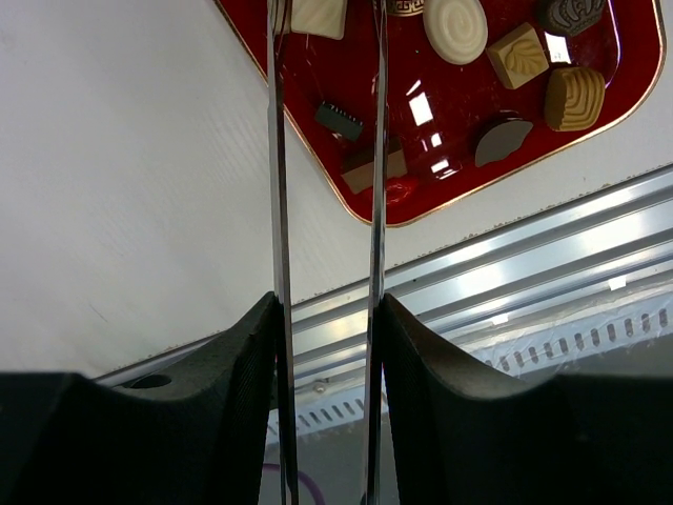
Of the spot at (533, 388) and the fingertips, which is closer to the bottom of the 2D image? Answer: the spot at (533, 388)
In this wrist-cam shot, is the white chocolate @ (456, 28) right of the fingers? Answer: yes
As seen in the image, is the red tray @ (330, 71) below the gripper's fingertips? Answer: no
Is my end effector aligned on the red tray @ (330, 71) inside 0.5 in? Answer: no
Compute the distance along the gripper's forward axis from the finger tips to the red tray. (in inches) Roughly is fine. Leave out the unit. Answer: 5
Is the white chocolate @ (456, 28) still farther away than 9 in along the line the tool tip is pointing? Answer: no
